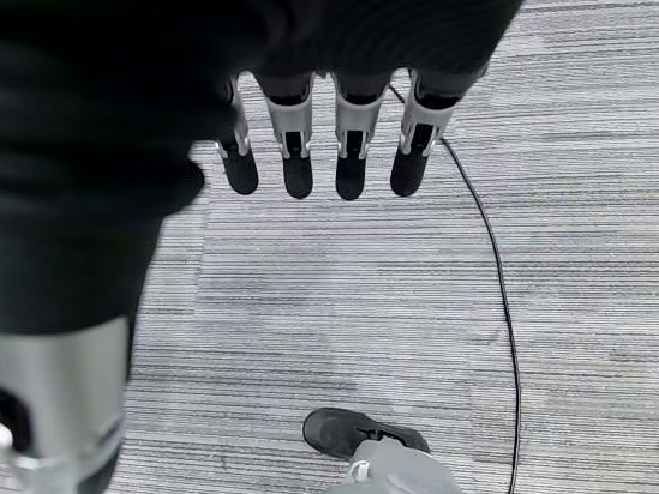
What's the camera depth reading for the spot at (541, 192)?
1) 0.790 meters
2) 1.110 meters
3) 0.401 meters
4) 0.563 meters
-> 4
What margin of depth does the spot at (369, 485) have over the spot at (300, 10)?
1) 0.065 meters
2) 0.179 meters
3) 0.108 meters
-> 2
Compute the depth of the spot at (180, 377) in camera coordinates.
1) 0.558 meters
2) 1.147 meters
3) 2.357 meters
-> 1
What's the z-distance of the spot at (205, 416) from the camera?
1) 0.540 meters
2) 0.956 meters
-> 1
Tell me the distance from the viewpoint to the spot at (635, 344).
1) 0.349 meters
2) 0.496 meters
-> 2
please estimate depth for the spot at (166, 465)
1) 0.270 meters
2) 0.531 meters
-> 2
